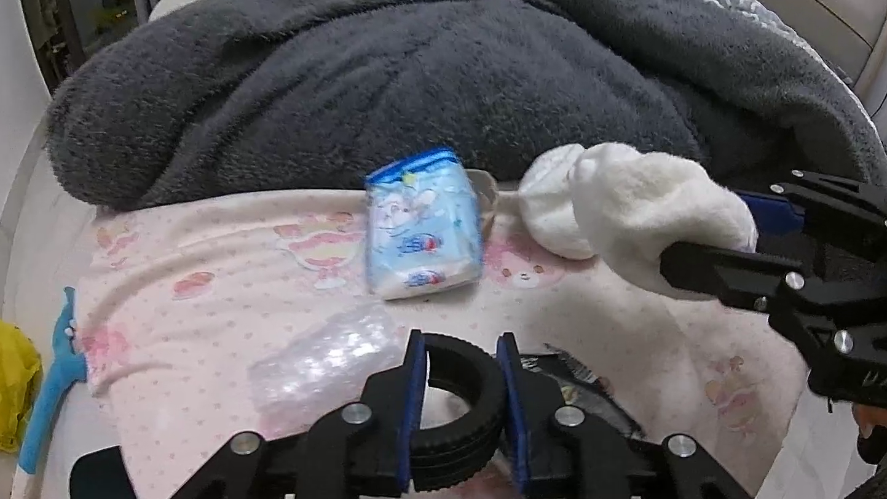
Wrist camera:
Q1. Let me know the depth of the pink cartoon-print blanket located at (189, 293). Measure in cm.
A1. 16.9 cm

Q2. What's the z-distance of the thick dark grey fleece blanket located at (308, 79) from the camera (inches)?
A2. 7.9 in

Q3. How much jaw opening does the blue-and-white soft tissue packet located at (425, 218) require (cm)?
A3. 5.7 cm

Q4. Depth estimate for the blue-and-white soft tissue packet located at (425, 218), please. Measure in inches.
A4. 7.3 in

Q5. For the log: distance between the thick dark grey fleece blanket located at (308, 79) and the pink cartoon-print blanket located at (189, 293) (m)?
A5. 0.143 m

